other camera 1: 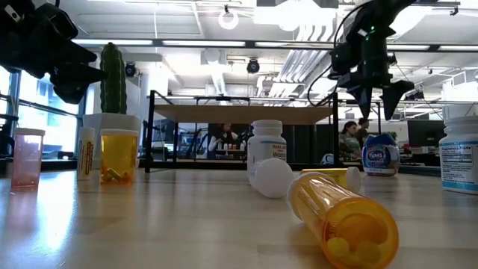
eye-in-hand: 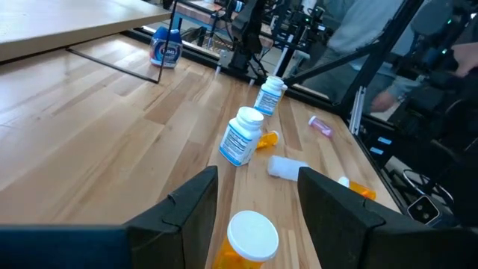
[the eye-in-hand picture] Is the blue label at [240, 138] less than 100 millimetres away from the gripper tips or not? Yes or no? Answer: No
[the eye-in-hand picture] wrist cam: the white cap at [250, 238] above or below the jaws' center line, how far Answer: Down 92 millimetres
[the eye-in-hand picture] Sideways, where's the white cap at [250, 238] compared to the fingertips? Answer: Left 2 millimetres
